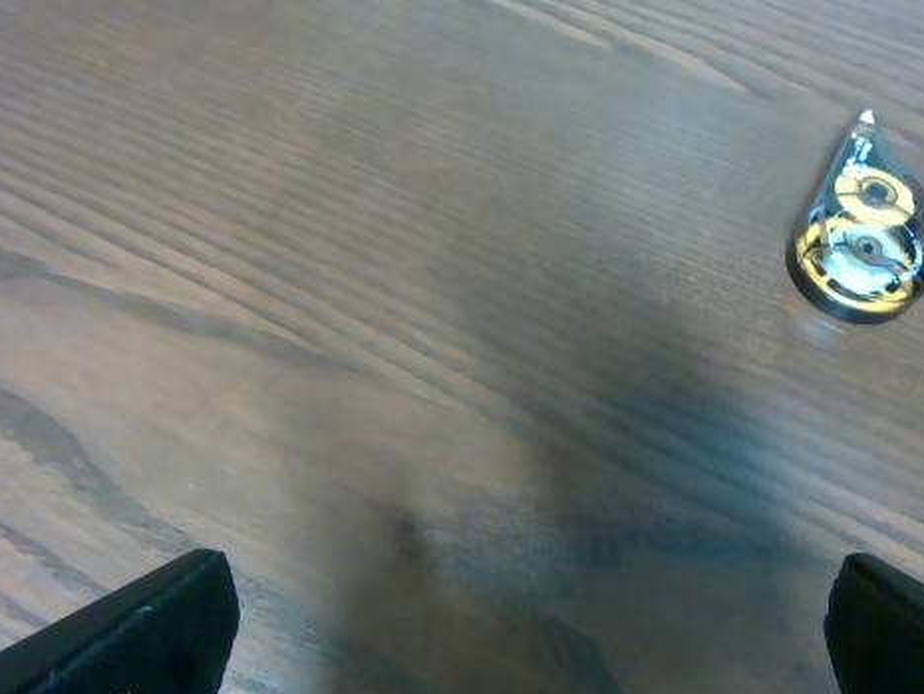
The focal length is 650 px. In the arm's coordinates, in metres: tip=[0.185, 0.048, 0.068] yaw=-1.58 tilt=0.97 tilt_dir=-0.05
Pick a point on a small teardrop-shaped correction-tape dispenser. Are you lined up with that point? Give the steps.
Small teardrop-shaped correction-tape dispenser: pixel (861, 227)
Going straight down, the gripper lands at: (500, 642)
Offset right in the image ≈ 0.120 m
Offset up in the image ≈ 0.133 m
Image right, in the arm's axes = (cos(yaw), sin(yaw)) = (cos(-1.58), sin(-1.58)) = (-0.009, -1.000)
Image up, in the arm's axes = (-sin(yaw), cos(yaw)) = (1.000, -0.009)
Move = offset right * image right + offset up * image up = 0.120 * (-0.009, -1.000) + 0.133 * (1.000, -0.009) = (0.132, -0.121) m
Goal = tip + move = (0.185, 0.048) + (0.132, -0.121) = (0.317, -0.073) m
Distance to move = sqrt(0.132^2 + (-0.121)^2) = 0.179 m
Lined up (within 0.02 m)? 0.179 >= 0.02, so no
